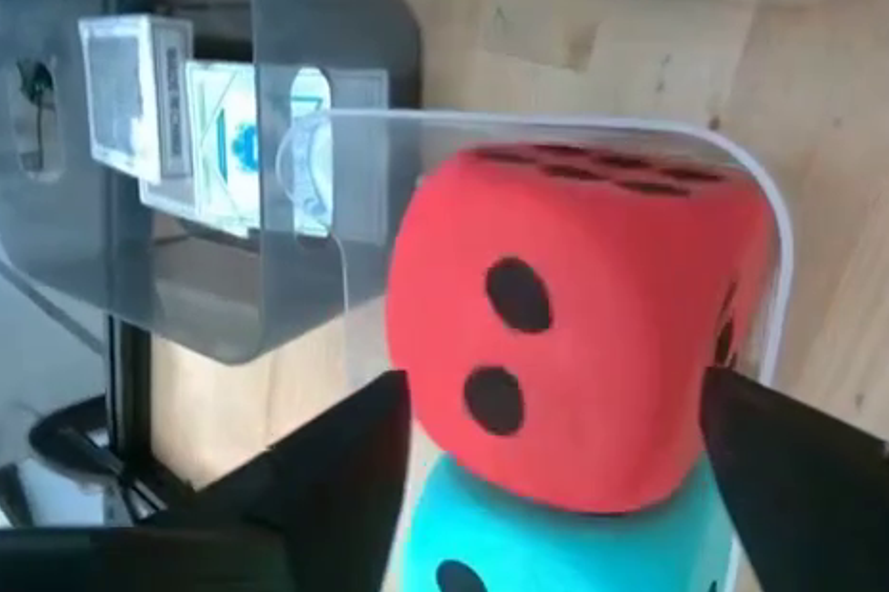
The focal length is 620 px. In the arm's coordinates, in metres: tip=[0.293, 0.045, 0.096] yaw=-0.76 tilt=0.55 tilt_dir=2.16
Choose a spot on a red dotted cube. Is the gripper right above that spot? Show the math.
Red dotted cube: at (585, 344)
Going straight down, the gripper lands at: (597, 351)
Gap right in the image ≈ -0.003 m
Gap up in the image ≈ 0.000 m
Image right, in the arm's axes = (cos(yaw), sin(yaw)) = (cos(-0.76), sin(-0.76)) = (0.725, -0.689)
Image up, in the arm's axes = (-sin(yaw), cos(yaw)) = (0.689, 0.725)
Move = gap right * image right + gap up * image up = -0.003 * (0.725, -0.689) + 0.000 * (0.689, 0.725) = (-0.002, 0.002) m
New position = tip + move = (0.293, 0.045) + (-0.002, 0.002) = (0.291, 0.047) m
Distance to move = sqrt((-0.002)^2 + 0.002^2) = 0.003 m
Lined up (within 0.02 m)? 0.003 < 0.02, so yes
